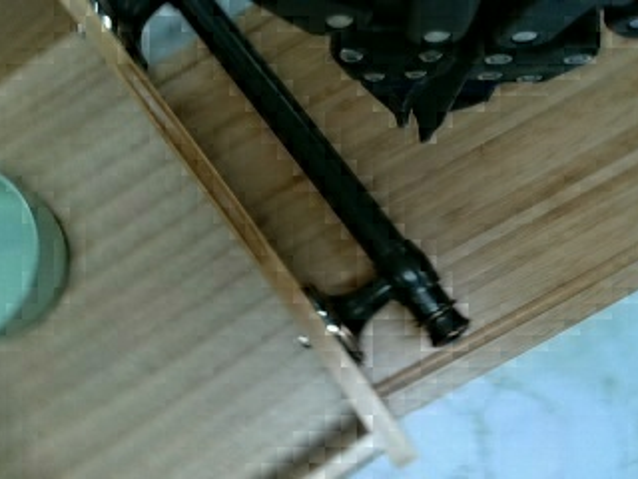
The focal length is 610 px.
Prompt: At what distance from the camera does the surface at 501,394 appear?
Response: about 15.9 inches

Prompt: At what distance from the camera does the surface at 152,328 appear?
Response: about 15.3 inches

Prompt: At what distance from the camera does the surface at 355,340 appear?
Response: about 12.3 inches

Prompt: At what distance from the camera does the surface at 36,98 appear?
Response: about 16.3 inches

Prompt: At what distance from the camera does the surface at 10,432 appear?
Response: about 15.1 inches

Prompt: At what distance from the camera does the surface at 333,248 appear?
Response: about 15.9 inches

